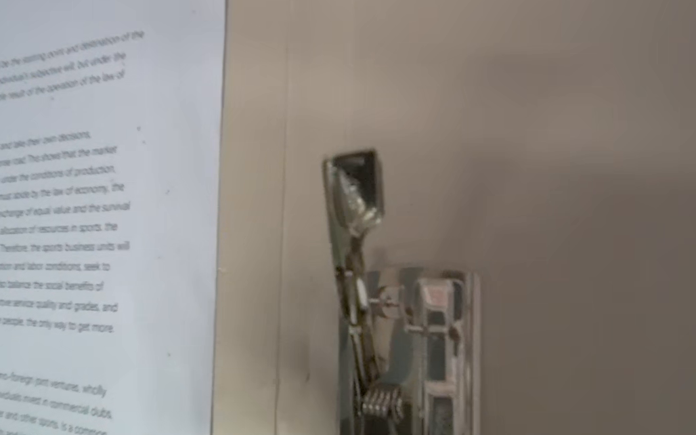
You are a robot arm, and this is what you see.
How much further from the lens than the surface at x=591, y=36 is the surface at x=198, y=88?
2.3 cm
Looking at this photo, what's the depth of the printed sheet at x=26, y=241?
16.0 cm
How far is the surface at x=87, y=176 from where the picture was taken?
15.7 cm
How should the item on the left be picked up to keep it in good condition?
Gently by its edge, without creasing it.
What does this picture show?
A slightly blurry view of a shiny metal device with a lever-like arm and a spring, beside a white sheet of printed text on a plain beige-grey surface.
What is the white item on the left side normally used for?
It is used for reading printed text.
